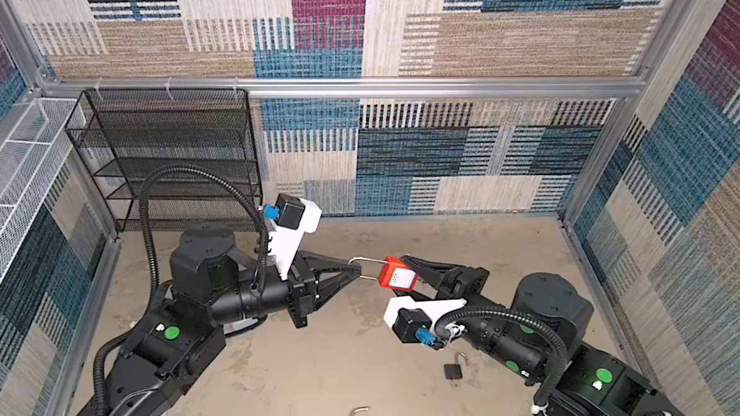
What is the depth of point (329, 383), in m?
0.944
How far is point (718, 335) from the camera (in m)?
0.811
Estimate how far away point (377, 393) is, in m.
0.932
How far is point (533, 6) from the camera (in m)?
0.879
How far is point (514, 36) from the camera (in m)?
0.924
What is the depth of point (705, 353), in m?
0.840
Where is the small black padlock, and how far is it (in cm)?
(450, 371), 96.7 cm
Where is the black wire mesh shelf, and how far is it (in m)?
(127, 134), 1.062 m
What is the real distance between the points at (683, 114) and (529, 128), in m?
0.289
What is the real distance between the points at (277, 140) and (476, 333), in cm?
72.6
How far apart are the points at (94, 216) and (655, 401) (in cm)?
118.6
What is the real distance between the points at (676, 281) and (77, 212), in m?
1.274
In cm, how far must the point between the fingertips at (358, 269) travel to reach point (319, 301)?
6.7
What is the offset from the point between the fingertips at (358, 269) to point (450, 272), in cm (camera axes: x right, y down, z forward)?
10.7, 0.3, -4.4
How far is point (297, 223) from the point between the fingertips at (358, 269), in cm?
11.7
